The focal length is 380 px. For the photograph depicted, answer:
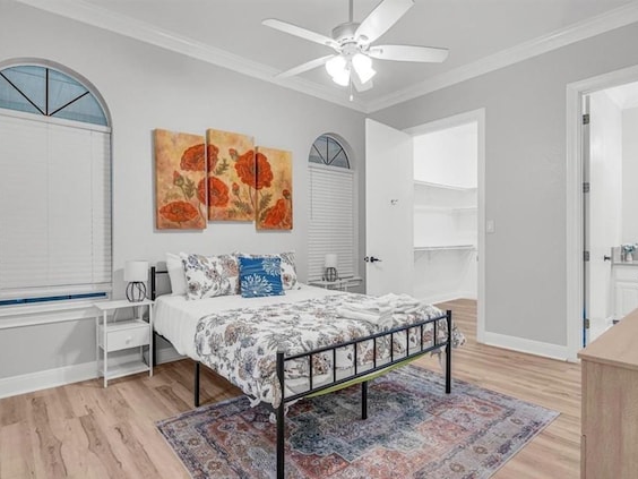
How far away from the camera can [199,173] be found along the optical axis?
379 cm

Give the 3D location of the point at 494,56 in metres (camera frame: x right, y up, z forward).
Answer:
(1.80, 1.87, 3.88)

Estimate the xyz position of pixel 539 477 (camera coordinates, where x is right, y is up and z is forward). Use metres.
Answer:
(1.07, -1.15, 1.84)

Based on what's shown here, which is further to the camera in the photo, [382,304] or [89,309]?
[89,309]

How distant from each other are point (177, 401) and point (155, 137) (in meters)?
2.28

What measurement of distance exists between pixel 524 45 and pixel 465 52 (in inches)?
21.0

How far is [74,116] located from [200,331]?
2148 mm

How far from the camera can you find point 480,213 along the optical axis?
4.11 meters

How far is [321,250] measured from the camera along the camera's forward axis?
4934 millimetres

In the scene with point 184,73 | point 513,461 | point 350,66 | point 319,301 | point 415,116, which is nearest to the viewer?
point 513,461

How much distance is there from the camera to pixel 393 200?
4.49 m

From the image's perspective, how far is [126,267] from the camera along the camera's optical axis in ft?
10.5

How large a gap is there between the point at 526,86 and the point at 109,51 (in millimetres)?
3862

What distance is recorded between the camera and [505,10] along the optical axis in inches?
124

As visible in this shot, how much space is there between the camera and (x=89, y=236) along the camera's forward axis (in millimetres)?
3256

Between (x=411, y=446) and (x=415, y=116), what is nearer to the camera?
(x=411, y=446)

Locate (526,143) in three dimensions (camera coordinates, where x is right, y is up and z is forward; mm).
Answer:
(2052, 950, 3747)

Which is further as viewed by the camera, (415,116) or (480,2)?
(415,116)

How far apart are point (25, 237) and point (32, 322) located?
25.7 inches

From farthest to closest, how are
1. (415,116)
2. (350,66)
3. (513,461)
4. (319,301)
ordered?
1. (415,116)
2. (319,301)
3. (350,66)
4. (513,461)

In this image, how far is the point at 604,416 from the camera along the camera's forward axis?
1201 mm

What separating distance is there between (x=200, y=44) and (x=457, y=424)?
3.89 metres

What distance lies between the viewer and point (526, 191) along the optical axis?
3755 mm
